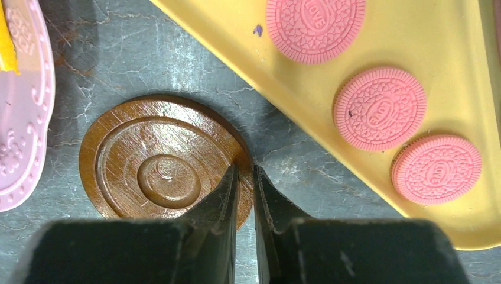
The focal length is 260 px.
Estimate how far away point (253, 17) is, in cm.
12.1
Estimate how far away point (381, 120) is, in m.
0.13
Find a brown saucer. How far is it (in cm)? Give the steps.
Pixel: (162, 146)
Edge pixels: (79, 151), (251, 165)
Size in pixels = √((251 − 79)² + (165 − 151)²) = 173 px
Real size ≈ 10.5 cm
Depth = focal length × real size / size in pixels = 260 × 10.5 / 173 = 15.8 cm
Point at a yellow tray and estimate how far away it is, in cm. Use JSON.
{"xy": [428, 36], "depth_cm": 11.9}
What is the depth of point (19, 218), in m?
0.19
